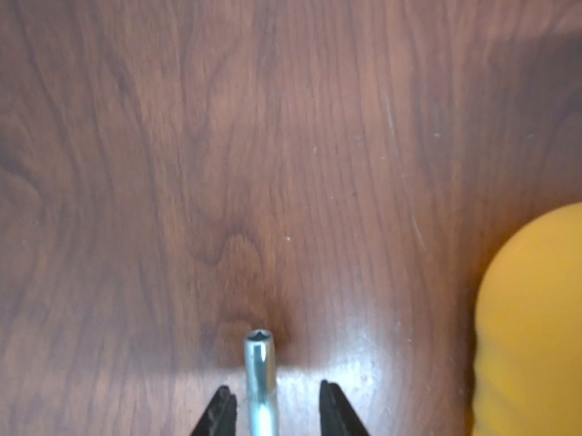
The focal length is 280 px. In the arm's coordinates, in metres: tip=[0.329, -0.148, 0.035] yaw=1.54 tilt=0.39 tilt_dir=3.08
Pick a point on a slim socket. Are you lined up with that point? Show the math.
Slim socket: at (259, 367)
Going straight down, the gripper lands at: (282, 354)
Offset right in the picture ≈ -0.008 m
Offset up in the picture ≈ 0.001 m
Picture right, in the arm's axes = (cos(yaw), sin(yaw)) = (cos(1.54), sin(1.54)) = (0.031, 1.000)
Picture up, in the arm's axes = (-sin(yaw), cos(yaw)) = (-1.000, 0.031)
Move = offset right × picture right + offset up × picture up = -0.008 × (0.031, 1.000) + 0.001 × (-1.000, 0.031) = (-0.001, -0.008) m
Goal = tip + move = (0.329, -0.148) + (-0.001, -0.008) = (0.328, -0.156) m
Length of the move = √((-0.001)² + (-0.008)²) = 0.008 m
Lined up (within 0.02 m)? 0.008 < 0.02, so yes
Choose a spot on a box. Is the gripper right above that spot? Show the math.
Box: at (559, 323)
Going straight down, the gripper lands at: (282, 354)
Offset right in the picture ≈ 0.074 m
Offset up in the picture ≈ 0.028 m
Picture right, in the arm's axes = (cos(yaw), sin(yaw)) = (cos(1.54), sin(1.54)) = (0.031, 1.000)
Picture up, in the arm's axes = (-sin(yaw), cos(yaw)) = (-1.000, 0.031)
Move = offset right × picture right + offset up × picture up = 0.074 × (0.031, 1.000) + 0.028 × (-1.000, 0.031) = (-0.026, 0.075) m
Goal = tip + move = (0.329, -0.148) + (-0.026, 0.075) = (0.303, -0.073) m
Length of the move = √((-0.026)² + 0.075²) = 0.079 m
Lined up (within 0.02 m)? 0.079 ≥ 0.02, so no
